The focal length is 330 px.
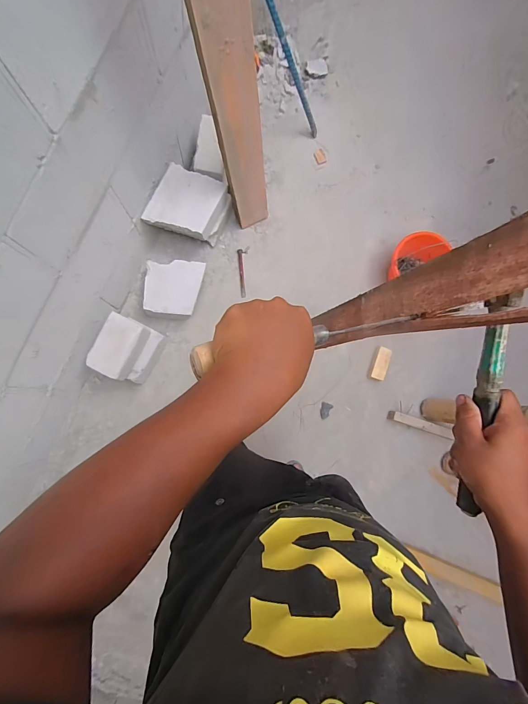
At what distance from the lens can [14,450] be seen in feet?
3.022

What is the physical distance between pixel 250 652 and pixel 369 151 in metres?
1.670

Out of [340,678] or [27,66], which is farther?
[27,66]

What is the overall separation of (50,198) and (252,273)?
73.5 cm

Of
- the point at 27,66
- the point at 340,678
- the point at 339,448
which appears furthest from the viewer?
the point at 339,448

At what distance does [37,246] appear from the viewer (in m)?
0.740

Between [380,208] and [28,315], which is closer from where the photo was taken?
[28,315]

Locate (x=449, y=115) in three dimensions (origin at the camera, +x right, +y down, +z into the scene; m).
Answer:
(0.788, -0.985, 1.489)

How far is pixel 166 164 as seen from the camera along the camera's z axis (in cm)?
112.9

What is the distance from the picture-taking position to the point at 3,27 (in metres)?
0.523

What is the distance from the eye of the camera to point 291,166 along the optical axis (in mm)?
1386

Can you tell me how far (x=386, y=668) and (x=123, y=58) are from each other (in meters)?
1.046

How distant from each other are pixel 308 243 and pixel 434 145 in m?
0.700

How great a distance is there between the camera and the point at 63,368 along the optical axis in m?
1.042

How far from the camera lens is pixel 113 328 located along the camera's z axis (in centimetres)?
107.5

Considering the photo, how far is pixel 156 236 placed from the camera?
47.89 inches

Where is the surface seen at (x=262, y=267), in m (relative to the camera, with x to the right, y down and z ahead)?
(-0.004, -0.327, 1.352)

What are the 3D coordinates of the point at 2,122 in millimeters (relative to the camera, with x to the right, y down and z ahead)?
(-421, -363, 571)

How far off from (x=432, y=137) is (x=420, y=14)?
2.164ft

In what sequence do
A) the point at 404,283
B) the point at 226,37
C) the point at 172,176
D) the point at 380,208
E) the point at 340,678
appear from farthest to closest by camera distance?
1. the point at 380,208
2. the point at 172,176
3. the point at 226,37
4. the point at 404,283
5. the point at 340,678

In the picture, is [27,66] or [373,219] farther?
[373,219]

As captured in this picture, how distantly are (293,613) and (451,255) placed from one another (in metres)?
0.313

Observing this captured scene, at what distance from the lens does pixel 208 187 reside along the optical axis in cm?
115.4
